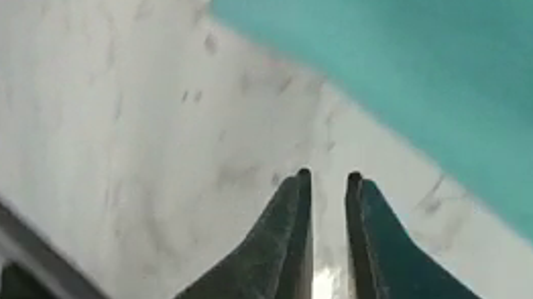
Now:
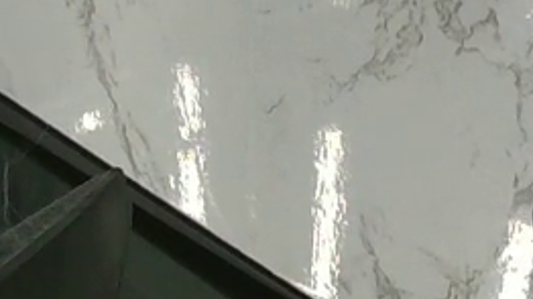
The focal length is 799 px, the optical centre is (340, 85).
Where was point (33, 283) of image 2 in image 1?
on the gripper
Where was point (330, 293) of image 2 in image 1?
out of view
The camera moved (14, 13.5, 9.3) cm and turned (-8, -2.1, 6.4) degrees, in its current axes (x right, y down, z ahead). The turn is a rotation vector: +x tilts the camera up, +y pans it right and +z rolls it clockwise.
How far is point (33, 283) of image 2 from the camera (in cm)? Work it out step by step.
Same point in image 1: it moves with the camera, so can't triangulate
Depth ≈ 10.3 cm
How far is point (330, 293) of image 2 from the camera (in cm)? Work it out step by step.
Same point in image 1: out of view, so can't triangulate
Depth ≈ 30.8 cm
